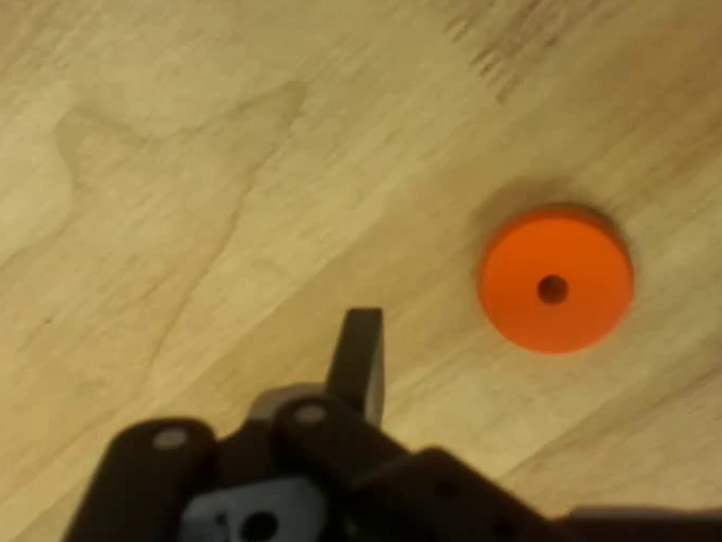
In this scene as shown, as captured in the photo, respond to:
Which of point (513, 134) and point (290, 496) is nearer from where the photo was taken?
point (290, 496)

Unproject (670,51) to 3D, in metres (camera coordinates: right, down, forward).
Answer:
(0.070, -0.049, 0.169)

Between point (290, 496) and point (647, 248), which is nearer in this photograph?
point (290, 496)

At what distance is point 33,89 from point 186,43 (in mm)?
42

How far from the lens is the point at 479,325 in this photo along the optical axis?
0.20 meters

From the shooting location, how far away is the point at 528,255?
182 millimetres

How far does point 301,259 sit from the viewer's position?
0.20 m

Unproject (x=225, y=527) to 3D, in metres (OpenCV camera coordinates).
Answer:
(-0.019, 0.036, 0.114)

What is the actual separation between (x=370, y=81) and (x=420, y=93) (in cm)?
1.2

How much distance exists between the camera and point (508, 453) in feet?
0.70

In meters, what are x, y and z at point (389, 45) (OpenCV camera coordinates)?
(0.007, -0.052, 0.180)

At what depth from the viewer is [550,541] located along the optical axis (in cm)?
8.1

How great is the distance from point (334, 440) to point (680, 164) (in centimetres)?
11.4

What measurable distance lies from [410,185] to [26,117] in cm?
9.8

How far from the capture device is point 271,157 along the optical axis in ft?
0.64

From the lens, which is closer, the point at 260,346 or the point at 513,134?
the point at 513,134

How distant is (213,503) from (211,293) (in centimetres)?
10.8

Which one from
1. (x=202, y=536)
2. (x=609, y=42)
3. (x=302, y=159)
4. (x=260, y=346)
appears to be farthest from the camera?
(x=260, y=346)

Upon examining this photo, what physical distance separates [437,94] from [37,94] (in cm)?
9.9

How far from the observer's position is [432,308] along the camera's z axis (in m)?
0.20

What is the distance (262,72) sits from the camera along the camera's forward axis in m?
0.19

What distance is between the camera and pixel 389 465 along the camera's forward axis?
0.318 feet

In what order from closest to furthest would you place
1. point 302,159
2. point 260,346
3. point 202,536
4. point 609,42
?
point 202,536 → point 609,42 → point 302,159 → point 260,346
